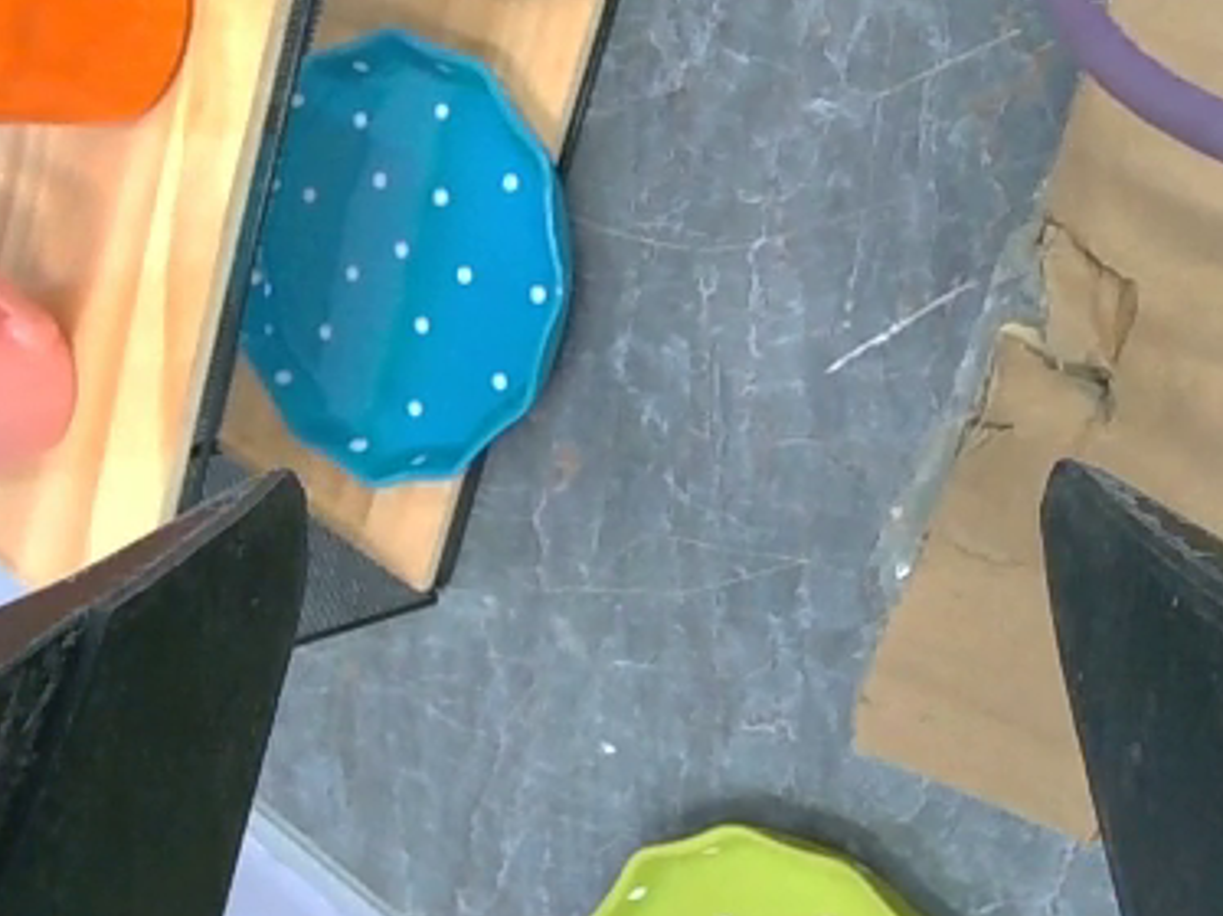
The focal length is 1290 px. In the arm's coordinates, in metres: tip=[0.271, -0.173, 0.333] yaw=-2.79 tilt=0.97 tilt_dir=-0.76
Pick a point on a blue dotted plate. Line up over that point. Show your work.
Blue dotted plate: at (410, 292)
Spot straight below the gripper: (1219, 337)
Gap right in the picture ≈ -0.330 m
Gap up in the picture ≈ 0.011 m
Picture right, in the arm's axes = (cos(yaw), sin(yaw)) = (cos(-2.79), sin(-2.79)) = (-0.939, -0.344)
Picture up, in the arm's axes = (-sin(yaw), cos(yaw)) = (0.344, -0.939)
Move = gap right × picture right + gap up × picture up = -0.330 × (-0.939, -0.344) + 0.011 × (0.344, -0.939) = (0.314, 0.103) m
Goal = tip + move = (0.271, -0.173) + (0.314, 0.103) = (0.585, -0.070) m
Distance to move = √(0.314² + 0.103²) = 0.330 m
Lined up before the move (within 0.02 m)? 0.330 ≥ 0.02, so no
